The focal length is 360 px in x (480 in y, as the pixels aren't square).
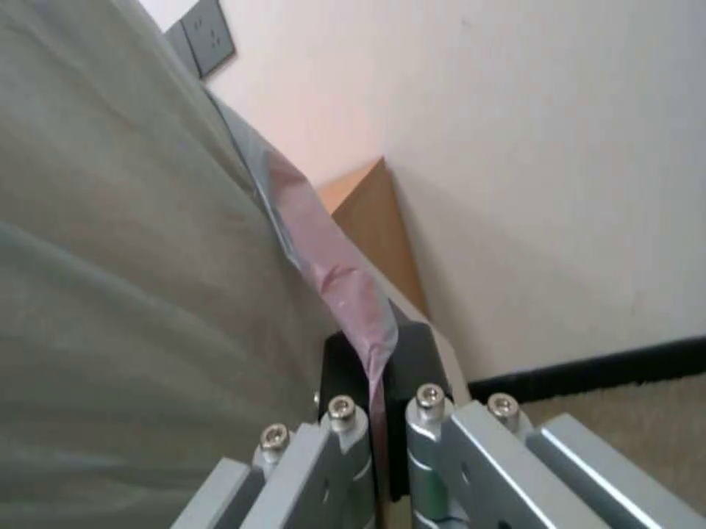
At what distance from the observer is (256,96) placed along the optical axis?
2.291 ft

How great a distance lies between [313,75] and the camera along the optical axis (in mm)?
654

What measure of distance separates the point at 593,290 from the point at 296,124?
58.2 cm

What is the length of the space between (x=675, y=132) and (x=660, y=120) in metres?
0.03

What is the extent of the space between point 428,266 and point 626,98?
361 mm

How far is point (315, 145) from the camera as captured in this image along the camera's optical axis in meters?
0.69

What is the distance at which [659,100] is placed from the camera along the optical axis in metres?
0.51

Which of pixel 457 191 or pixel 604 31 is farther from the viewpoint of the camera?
pixel 457 191

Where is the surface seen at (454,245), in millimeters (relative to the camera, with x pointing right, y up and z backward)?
(185, 36, -670)

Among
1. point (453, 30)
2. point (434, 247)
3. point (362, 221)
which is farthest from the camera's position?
point (434, 247)

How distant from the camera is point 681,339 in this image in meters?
0.60

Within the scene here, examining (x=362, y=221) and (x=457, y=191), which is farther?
(x=457, y=191)

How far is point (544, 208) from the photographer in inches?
23.75

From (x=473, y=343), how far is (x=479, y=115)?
329 millimetres

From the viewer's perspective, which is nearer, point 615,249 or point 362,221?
point 362,221

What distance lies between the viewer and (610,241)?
1.929 ft

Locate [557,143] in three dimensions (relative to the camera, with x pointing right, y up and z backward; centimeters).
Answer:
(32.2, 15.2, -56.8)

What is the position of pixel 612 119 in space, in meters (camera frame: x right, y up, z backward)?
(0.389, 0.172, -0.536)

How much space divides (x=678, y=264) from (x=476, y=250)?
30.6 centimetres

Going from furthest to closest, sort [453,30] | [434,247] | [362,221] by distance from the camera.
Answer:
[434,247], [453,30], [362,221]

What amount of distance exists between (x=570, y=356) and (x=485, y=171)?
310 mm

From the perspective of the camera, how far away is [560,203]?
1.947 feet

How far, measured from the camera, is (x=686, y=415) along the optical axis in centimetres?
56.9
